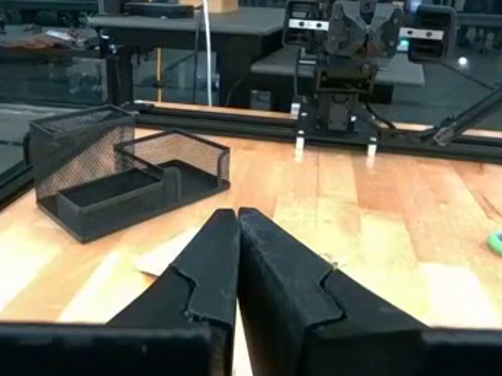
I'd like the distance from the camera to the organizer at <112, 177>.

About 53.7 cm

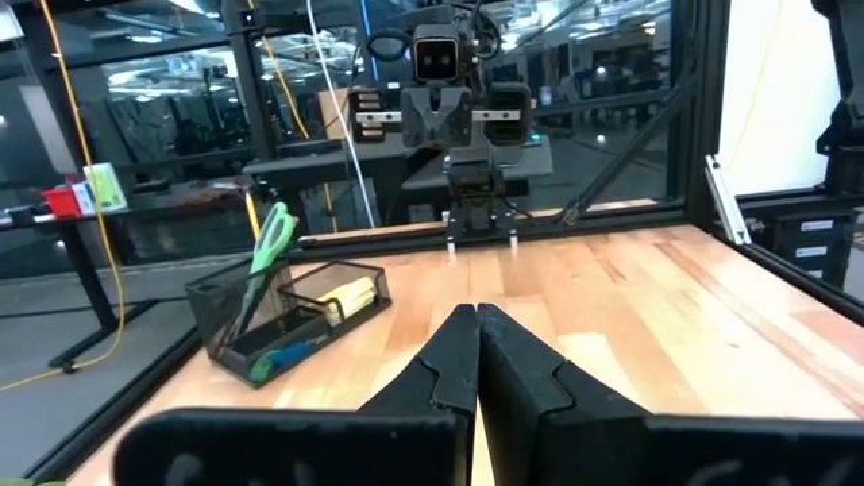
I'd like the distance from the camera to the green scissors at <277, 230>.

About 50.2 cm

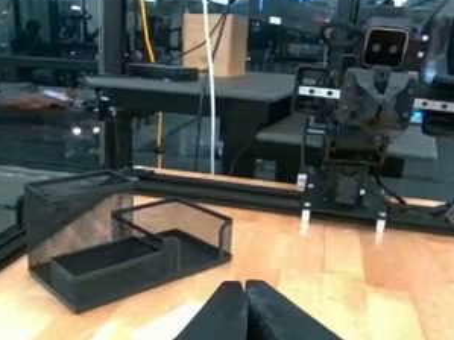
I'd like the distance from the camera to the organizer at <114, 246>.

About 53.7 cm

